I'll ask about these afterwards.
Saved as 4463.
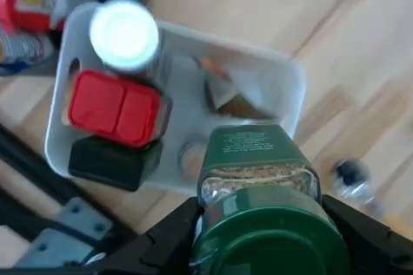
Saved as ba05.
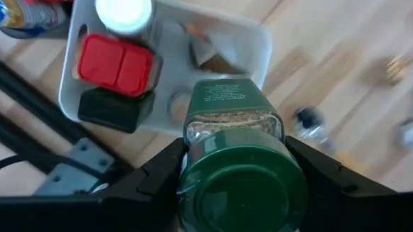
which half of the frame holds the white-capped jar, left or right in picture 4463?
left
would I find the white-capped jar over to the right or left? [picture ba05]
left
